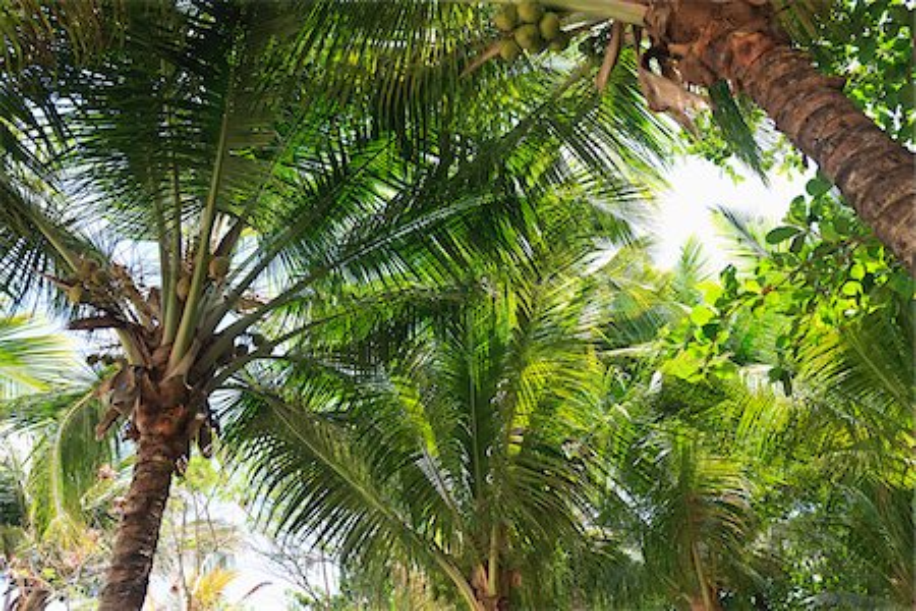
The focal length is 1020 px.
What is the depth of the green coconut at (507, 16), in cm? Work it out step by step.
Opposite edges: (506, 3), (506, 32)
Actual span: about 11.4 cm
Span in the image = 32 - 3 = 29 px
Depth = focal length * actual span / span in the image = 1020 * 11.4 / 29 = 401.0 cm
